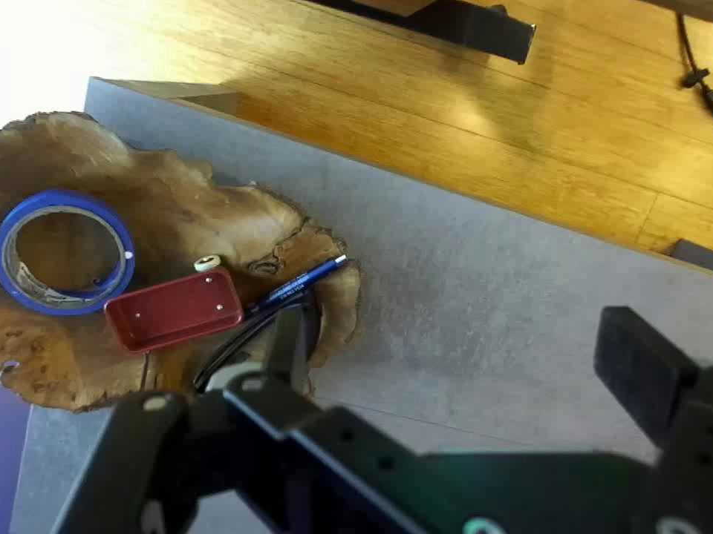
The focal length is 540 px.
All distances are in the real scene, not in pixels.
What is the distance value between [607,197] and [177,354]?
3.724 ft

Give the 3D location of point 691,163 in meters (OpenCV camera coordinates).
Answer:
(0.773, -0.240, 1.278)

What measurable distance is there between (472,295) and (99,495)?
0.444 m

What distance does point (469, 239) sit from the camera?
1.595 ft

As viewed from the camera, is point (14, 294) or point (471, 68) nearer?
point (14, 294)

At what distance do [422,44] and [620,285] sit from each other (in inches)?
31.46

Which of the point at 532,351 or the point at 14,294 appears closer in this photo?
the point at 14,294

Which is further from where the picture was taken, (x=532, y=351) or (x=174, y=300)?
(x=532, y=351)

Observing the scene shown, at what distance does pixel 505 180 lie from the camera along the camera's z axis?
4.108 ft

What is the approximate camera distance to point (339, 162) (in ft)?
1.487

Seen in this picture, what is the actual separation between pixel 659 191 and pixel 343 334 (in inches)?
44.77

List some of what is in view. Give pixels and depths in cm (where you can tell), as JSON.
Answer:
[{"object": "blue pen", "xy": [298, 284], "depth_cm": 43.3}, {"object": "glasses", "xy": [250, 327]}]

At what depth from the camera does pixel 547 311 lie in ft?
1.695

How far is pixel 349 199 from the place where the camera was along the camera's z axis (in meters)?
0.463

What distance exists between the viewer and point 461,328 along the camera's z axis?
1.680 ft

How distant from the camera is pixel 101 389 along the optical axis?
44.2 cm

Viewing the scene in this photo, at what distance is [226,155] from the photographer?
44.1 centimetres

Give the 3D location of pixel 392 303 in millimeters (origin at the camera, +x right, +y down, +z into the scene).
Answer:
(33, 34, 496)
